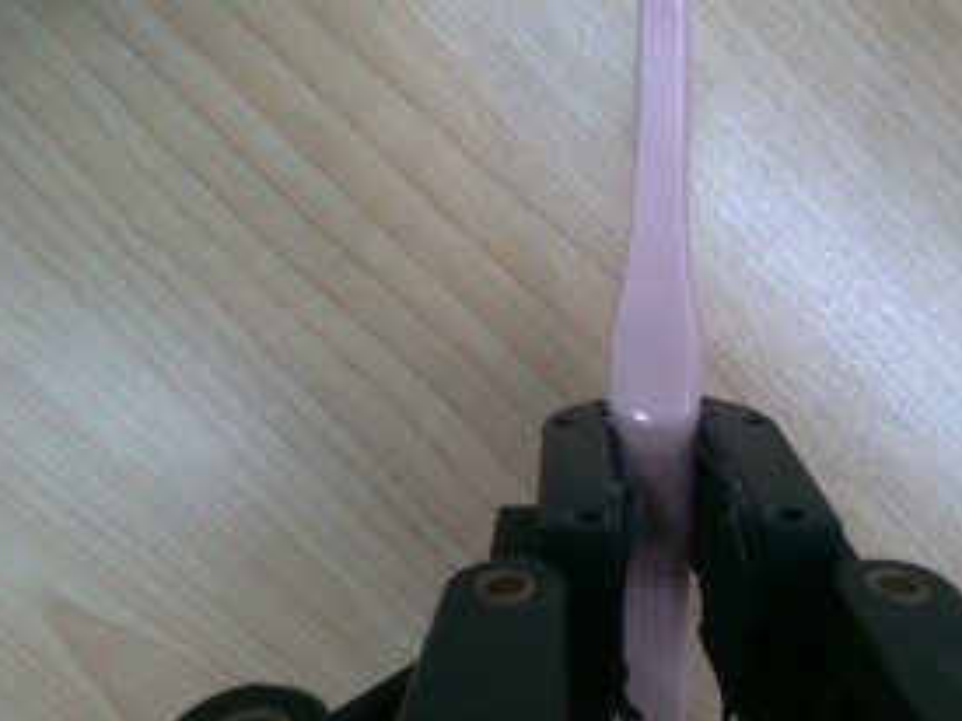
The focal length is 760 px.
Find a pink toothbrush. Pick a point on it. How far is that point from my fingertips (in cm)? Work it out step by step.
Where the fingertips would meet: at (646, 463), depth ≈ 11.2 cm
Pink toothbrush: at (655, 316), depth ≈ 9.6 cm
Forward = object depth - fingertip depth = 9.6 - 11.2 = -1.6 cm
Right of the fingertips ≈ 0.0 cm
Down from the fingertips ≈ -1.9 cm
Distance = √(forward² + right² + down²) = √((-1.6)² + 0.0² + (-1.9)²) = 2.5 cm
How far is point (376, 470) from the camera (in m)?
0.156
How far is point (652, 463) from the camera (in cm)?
9.7
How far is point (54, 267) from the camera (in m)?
0.159
